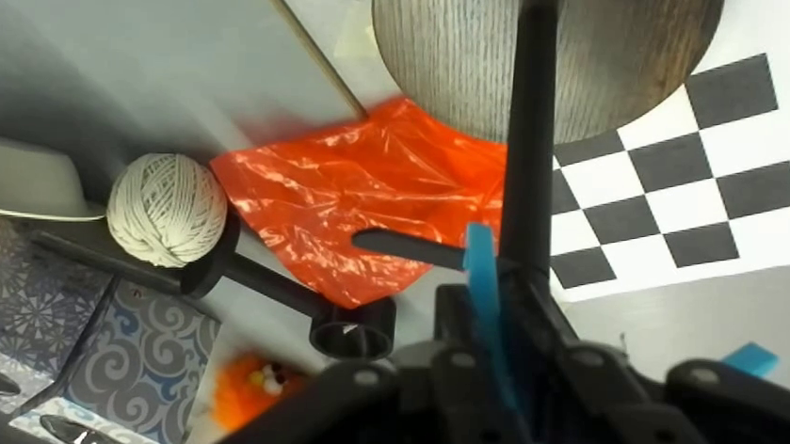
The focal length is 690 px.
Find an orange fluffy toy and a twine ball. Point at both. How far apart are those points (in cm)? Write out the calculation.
Orange fluffy toy: at (257, 380), depth ≈ 68.1 cm
Twine ball: at (169, 197), depth ≈ 45.1 cm
Difference across the image ≈ 16.8 cm
Depth difference = 68.1 − 45.1 = 23.0 cm
Distance = √(difference across the image² + depth difference²) = √(16.8² + 23.0²) = 28.5 cm
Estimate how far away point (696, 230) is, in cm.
44.7
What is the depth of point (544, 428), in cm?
13.5
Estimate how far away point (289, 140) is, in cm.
43.2
